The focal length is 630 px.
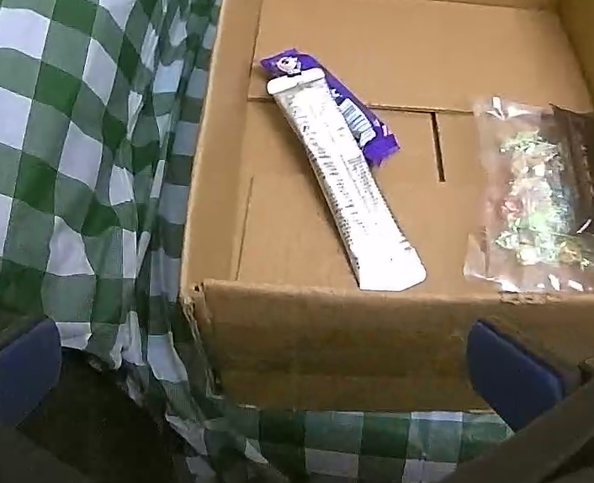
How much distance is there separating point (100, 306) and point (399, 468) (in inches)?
7.90

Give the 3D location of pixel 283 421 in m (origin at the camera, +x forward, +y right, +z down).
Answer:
(0.362, -0.007, 0.107)

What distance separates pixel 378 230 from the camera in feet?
1.224

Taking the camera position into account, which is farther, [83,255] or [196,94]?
[196,94]

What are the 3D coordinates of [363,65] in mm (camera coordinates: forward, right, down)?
(461, 52, -133)

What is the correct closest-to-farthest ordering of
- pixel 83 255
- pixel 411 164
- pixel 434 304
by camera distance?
pixel 434 304 < pixel 83 255 < pixel 411 164

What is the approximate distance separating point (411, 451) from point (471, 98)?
0.255 meters

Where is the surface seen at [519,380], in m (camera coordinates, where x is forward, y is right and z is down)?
(0.116, 0.044, 0.028)

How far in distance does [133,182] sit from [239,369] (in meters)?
0.158

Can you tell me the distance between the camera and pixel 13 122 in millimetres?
300

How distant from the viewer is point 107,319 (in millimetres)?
335

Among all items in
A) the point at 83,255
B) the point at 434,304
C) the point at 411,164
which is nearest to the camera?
the point at 434,304

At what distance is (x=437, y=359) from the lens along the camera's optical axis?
0.295 m

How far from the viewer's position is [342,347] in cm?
28.7

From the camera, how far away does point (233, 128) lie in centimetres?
37.8

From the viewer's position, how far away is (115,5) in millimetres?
376

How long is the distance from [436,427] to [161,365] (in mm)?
168

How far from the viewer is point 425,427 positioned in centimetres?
35.8

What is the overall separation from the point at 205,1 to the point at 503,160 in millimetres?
304

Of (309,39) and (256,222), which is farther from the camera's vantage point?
(309,39)

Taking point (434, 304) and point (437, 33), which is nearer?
point (434, 304)

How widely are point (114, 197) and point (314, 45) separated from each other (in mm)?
201

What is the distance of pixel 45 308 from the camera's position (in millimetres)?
304
